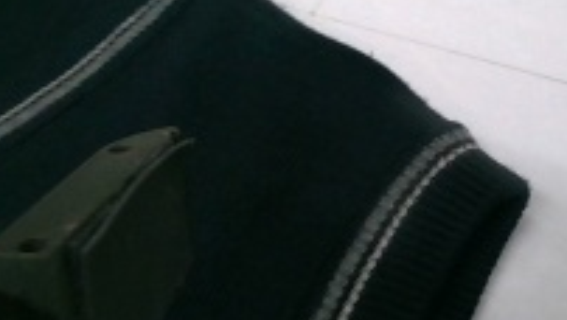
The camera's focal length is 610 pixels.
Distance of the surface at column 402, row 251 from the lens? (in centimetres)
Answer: 13.4
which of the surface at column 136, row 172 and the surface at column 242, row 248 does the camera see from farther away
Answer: surface at column 242, row 248
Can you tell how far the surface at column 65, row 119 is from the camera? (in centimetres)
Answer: 17.5
